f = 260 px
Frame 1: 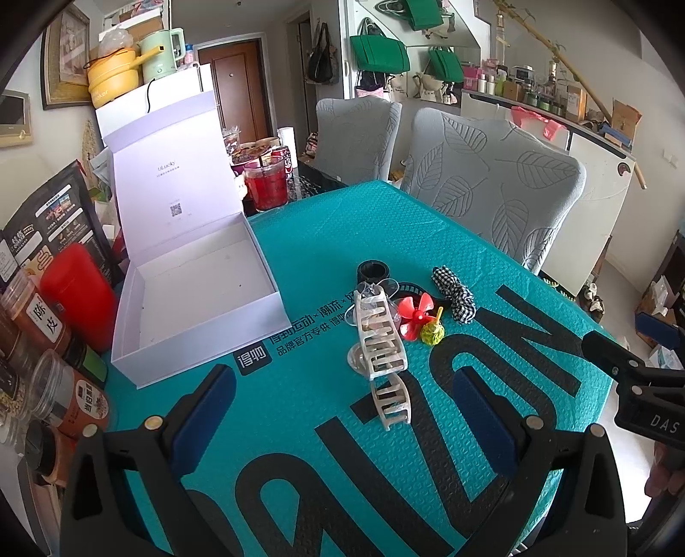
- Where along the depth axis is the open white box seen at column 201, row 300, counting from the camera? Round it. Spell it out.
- thirteen inches
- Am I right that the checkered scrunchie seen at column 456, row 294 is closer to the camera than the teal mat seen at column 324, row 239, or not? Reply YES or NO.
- YES
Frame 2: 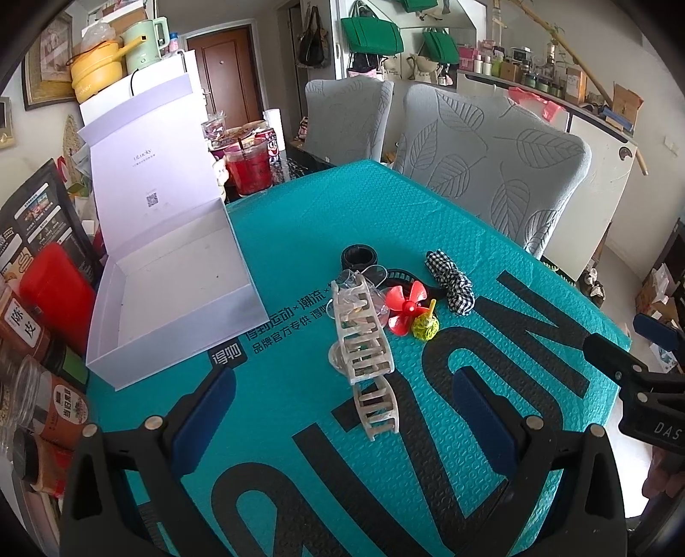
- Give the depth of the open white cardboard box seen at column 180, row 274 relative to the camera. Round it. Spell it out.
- thirteen inches
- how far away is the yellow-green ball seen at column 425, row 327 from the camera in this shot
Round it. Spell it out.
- nine inches
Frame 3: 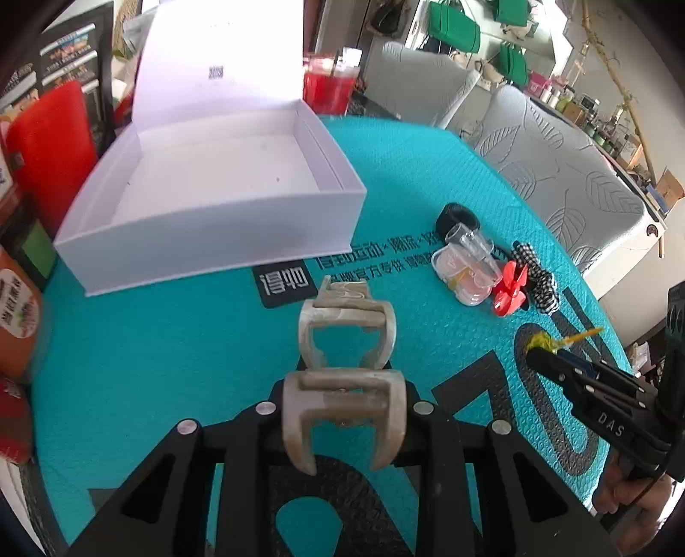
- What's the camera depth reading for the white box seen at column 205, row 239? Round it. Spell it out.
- six inches
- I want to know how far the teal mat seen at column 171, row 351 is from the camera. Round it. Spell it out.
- five inches
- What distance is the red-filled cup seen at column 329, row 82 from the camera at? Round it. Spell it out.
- thirteen inches
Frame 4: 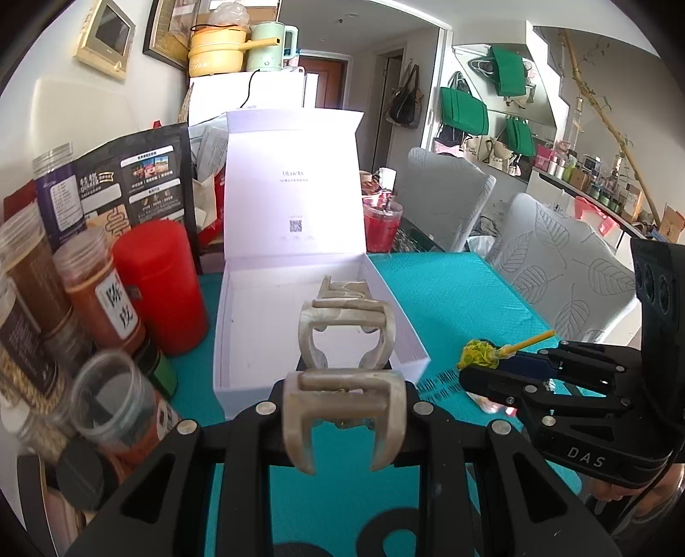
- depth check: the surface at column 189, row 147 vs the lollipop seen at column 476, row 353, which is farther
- the surface at column 189, row 147
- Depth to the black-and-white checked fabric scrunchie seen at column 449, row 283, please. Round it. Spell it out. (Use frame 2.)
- ten inches
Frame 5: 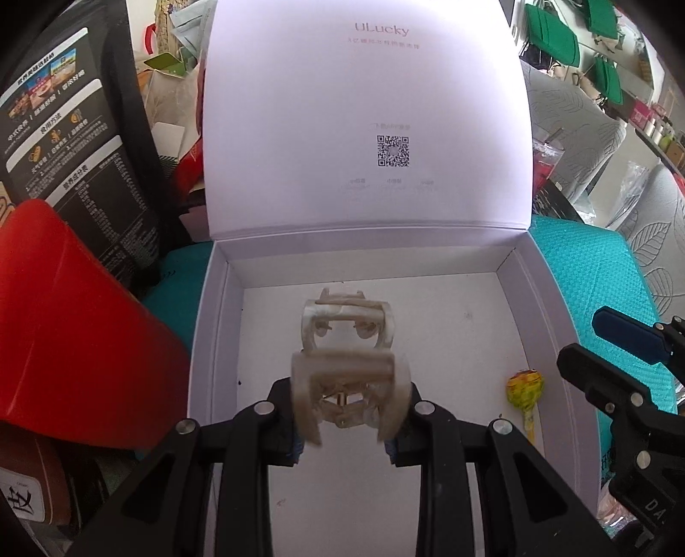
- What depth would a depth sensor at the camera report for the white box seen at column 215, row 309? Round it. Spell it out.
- five inches
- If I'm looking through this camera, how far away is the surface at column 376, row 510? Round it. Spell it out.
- four inches
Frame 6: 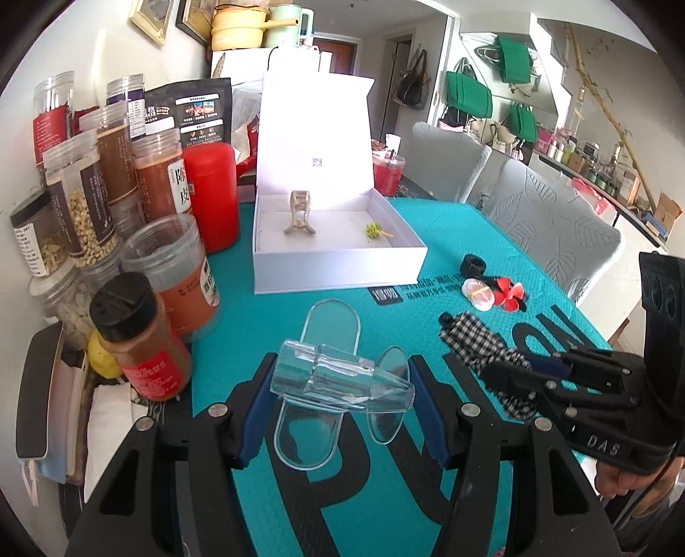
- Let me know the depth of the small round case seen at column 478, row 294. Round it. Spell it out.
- fourteen inches
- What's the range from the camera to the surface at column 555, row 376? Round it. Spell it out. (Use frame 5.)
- five inches
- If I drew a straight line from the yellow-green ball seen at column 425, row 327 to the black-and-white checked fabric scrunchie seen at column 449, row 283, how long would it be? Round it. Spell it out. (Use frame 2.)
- three inches
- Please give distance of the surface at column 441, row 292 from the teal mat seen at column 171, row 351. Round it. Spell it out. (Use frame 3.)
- eight inches
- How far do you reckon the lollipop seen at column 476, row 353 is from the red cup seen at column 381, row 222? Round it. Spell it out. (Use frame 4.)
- fifteen inches
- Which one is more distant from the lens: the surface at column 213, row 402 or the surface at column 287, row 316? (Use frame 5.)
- the surface at column 287, row 316
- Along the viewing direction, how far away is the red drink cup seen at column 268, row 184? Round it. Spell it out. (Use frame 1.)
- nineteen inches
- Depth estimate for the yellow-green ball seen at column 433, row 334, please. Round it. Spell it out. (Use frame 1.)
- ten inches
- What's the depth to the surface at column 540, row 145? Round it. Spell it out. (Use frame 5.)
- seven inches
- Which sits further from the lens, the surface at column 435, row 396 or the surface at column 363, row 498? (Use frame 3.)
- the surface at column 435, row 396
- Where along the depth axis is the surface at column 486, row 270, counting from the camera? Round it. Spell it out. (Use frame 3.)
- seven inches
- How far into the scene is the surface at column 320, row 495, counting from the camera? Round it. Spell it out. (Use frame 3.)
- four inches
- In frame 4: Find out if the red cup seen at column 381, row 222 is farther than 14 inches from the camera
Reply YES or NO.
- YES
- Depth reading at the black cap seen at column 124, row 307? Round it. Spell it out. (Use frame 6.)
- five inches
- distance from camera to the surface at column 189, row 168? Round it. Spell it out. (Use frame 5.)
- six inches
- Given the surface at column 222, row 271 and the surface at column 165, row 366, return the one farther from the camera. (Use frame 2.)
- the surface at column 222, row 271
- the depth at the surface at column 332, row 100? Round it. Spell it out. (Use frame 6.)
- seventeen inches
